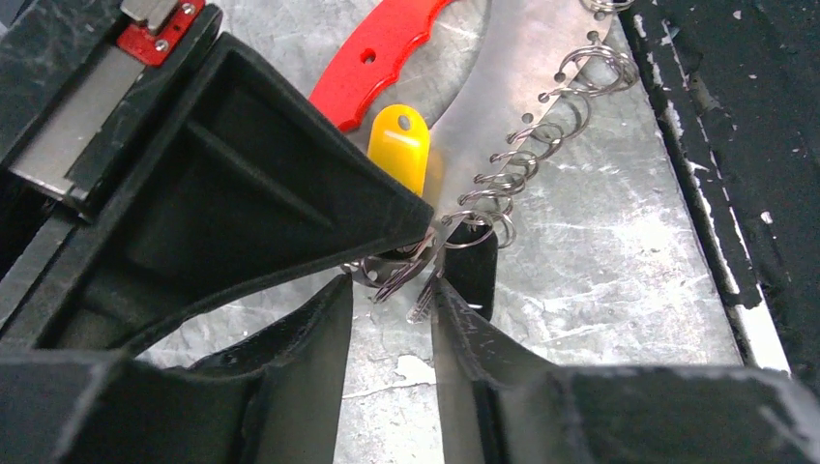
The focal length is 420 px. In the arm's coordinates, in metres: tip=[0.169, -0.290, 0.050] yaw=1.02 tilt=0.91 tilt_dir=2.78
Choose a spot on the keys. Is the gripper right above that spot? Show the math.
Keys: at (422, 302)
Going straight down, the gripper lands at: (411, 275)
Offset right in the image ≈ 0.004 m
Offset up in the image ≈ -0.013 m
Image right, in the arm's axes = (cos(yaw), sin(yaw)) = (cos(1.02), sin(1.02)) = (0.523, 0.852)
Image up, in the arm's axes = (-sin(yaw), cos(yaw)) = (-0.852, 0.523)
Move = offset right × image right + offset up × image up = 0.004 × (0.523, 0.852) + (-0.013) × (-0.852, 0.523) = (0.013, -0.003) m
Target = tip + move = (0.169, -0.290) + (0.013, -0.003) = (0.182, -0.293) m
Distance to move = √(0.013² + (-0.003)²) = 0.013 m
Lined up (within 0.02 m)? 0.013 < 0.02, so yes
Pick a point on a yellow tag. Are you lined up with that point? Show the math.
Yellow tag: at (399, 145)
Going straight down, the gripper lands at: (411, 275)
Offset right in the image ≈ 0.004 m
Offset up in the image ≈ 0.048 m
Image right, in the arm's axes = (cos(yaw), sin(yaw)) = (cos(1.02), sin(1.02)) = (0.523, 0.852)
Image up, in the arm's axes = (-sin(yaw), cos(yaw)) = (-0.852, 0.523)
Move = offset right × image right + offset up × image up = 0.004 × (0.523, 0.852) + 0.048 × (-0.852, 0.523) = (-0.039, 0.029) m
Target = tip + move = (0.169, -0.290) + (-0.039, 0.029) = (0.130, -0.261) m
Distance to move = √((-0.039)² + 0.029²) = 0.049 m
Lined up (within 0.02 m)? 0.049 ≥ 0.02, so no
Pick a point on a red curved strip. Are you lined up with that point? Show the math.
Red curved strip: at (386, 48)
Going straight down, the gripper lands at: (411, 275)
Offset right in the image ≈ -0.010 m
Offset up in the image ≈ 0.097 m
Image right, in the arm's axes = (cos(yaw), sin(yaw)) = (cos(1.02), sin(1.02)) = (0.523, 0.852)
Image up, in the arm's axes = (-sin(yaw), cos(yaw)) = (-0.852, 0.523)
Move = offset right × image right + offset up × image up = -0.010 × (0.523, 0.852) + 0.097 × (-0.852, 0.523) = (-0.088, 0.042) m
Target = tip + move = (0.169, -0.290) + (-0.088, 0.042) = (0.081, -0.248) m
Distance to move = √((-0.088)² + 0.042²) = 0.098 m
Lined up (within 0.02 m)? 0.098 ≥ 0.02, so no
